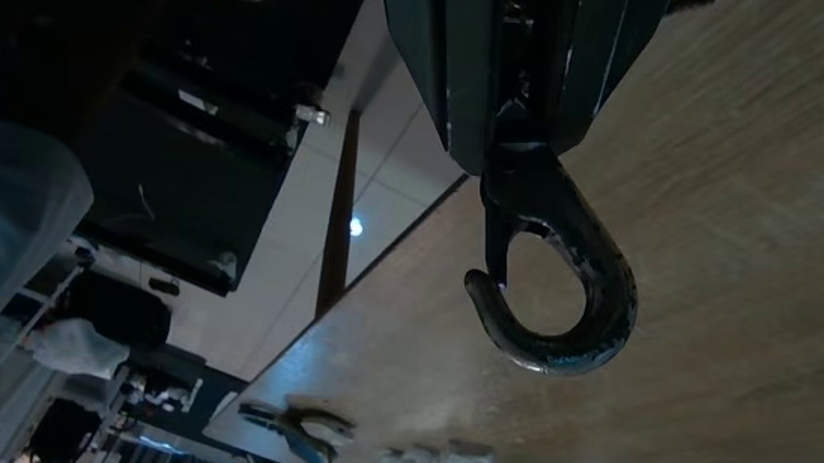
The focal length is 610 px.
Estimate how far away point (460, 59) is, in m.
0.075
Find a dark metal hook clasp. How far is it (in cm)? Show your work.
Location: (530, 193)
Edge pixels: (481, 177), (599, 366)
Size in pixels = sqrt((599 - 481)^2 + (366 - 177)^2) = 223 px
Actual size ≈ 3.2 cm
Distance from the camera = focal length * actual size / size in pixels = 610 * 3.2 / 223 = 8.8 cm
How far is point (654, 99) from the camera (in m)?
0.198
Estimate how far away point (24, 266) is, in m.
0.793
